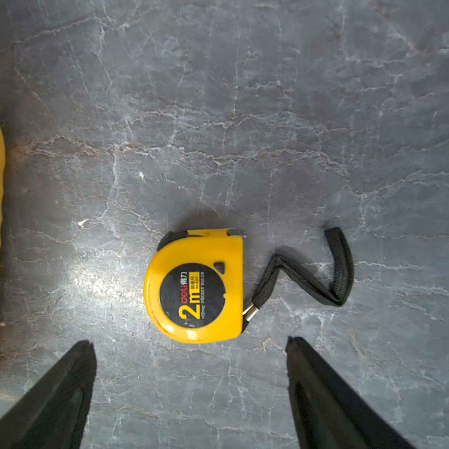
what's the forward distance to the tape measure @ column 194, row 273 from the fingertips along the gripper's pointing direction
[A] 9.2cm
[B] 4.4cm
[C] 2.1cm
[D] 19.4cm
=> [B]
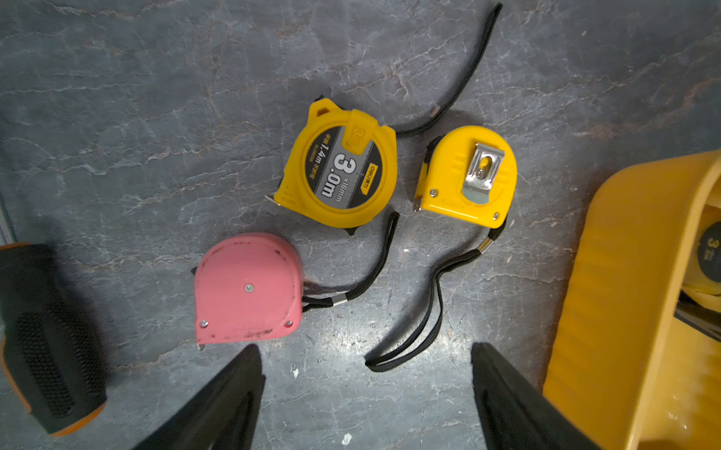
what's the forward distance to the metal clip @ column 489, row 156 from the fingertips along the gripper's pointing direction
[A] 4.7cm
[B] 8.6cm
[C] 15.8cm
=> [B]
